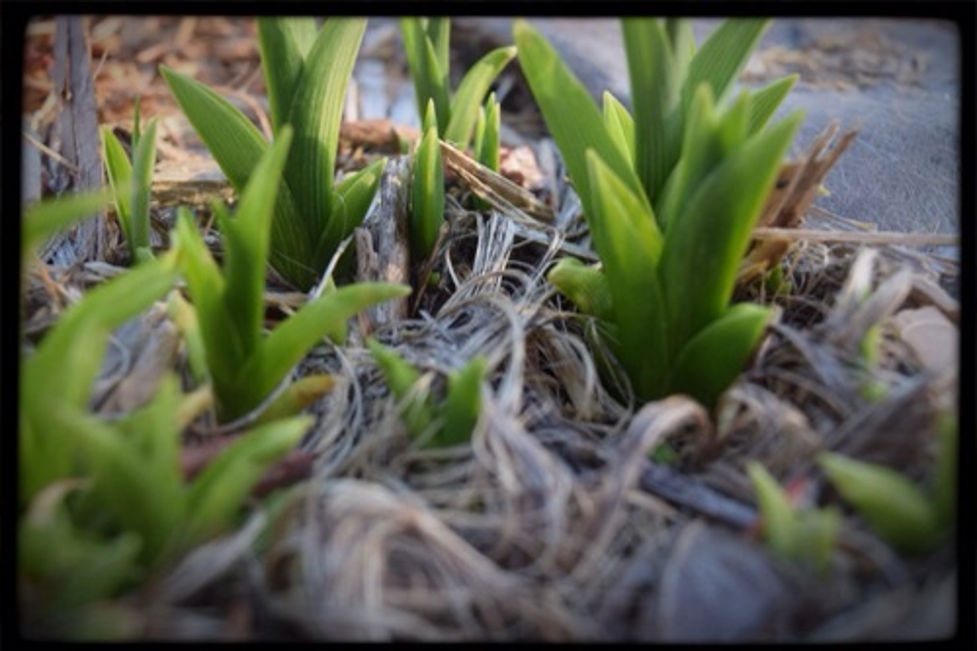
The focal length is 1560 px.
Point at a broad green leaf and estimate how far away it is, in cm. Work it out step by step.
Pixel: (321, 124)
Opposite edges: (311, 278), (337, 18)
Apparent size = √((337 − 311)² + (278 − 18)²) = 261 px
Actual size ≈ 8.8 cm
Distance from the camera = focal length × actual size / apparent size = 1560 × 8.8 / 261 = 52.6 cm
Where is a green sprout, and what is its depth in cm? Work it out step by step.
Pixel: (667, 198)
Opposite edges: (651, 22), (690, 393)
Apparent size = √((690 − 651)² + (393 − 22)²) = 373 px
Actual size ≈ 11.2 cm
Distance from the camera = focal length × actual size / apparent size = 1560 × 11.2 / 373 = 46.8 cm
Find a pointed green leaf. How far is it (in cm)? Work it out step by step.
Pixel: (632, 278)
Opposite edges: (594, 153), (655, 395)
Apparent size = √((655 − 594)² + (395 − 153)²) = 250 px
Actual size ≈ 7.5 cm
Distance from the camera = focal length × actual size / apparent size = 1560 × 7.5 / 250 = 46.8 cm
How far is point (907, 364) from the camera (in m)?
0.460
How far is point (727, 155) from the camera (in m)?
0.444
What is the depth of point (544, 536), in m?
0.408
